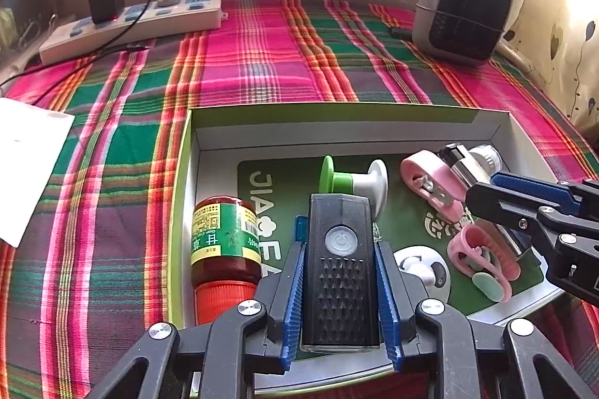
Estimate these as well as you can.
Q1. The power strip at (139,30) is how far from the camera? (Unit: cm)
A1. approximately 25.7 cm

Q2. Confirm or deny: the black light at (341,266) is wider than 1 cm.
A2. yes

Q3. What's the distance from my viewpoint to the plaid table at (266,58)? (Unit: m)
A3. approximately 0.268 m

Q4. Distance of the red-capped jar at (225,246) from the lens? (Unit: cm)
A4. approximately 11.1 cm

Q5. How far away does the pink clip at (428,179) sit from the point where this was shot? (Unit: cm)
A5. approximately 17.9 cm

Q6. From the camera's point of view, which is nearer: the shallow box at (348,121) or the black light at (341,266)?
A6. the black light

